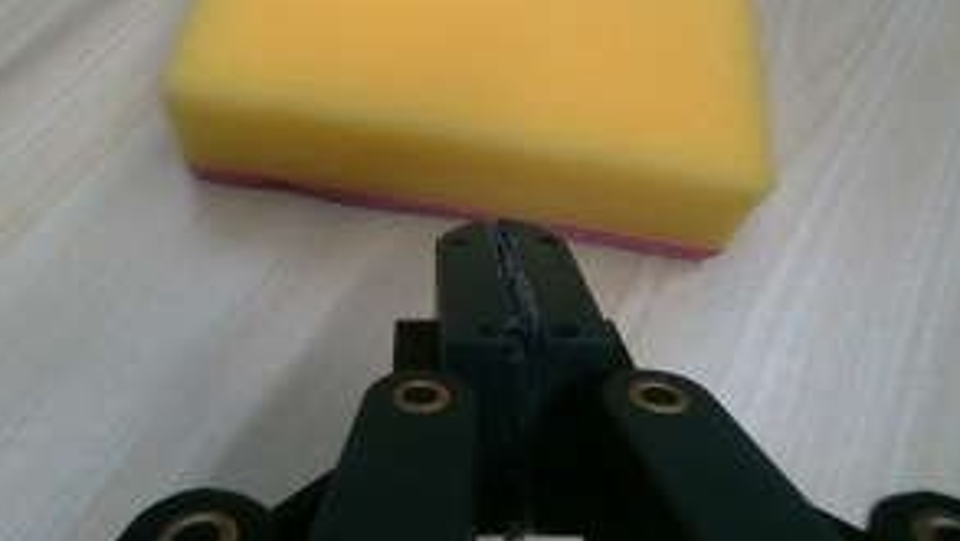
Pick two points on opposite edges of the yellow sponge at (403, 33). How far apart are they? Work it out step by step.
Actual size: about 10.9 cm
Opposite edges: (194, 0), (760, 91)
Apparent size = sqrt((760 - 194)^2 + (91 - 0)^2) = 573 px
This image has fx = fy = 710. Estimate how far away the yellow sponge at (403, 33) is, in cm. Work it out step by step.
Distance = focal length * actual size / apparent size = 710 * 10.9 / 573 = 13.5 cm
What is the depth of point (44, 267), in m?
0.135
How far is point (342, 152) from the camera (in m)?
0.132
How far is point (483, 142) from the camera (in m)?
0.126
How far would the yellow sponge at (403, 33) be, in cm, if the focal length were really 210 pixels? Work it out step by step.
Distance = focal length * actual size / apparent size = 210 * 10.9 / 573 = 4.0 cm
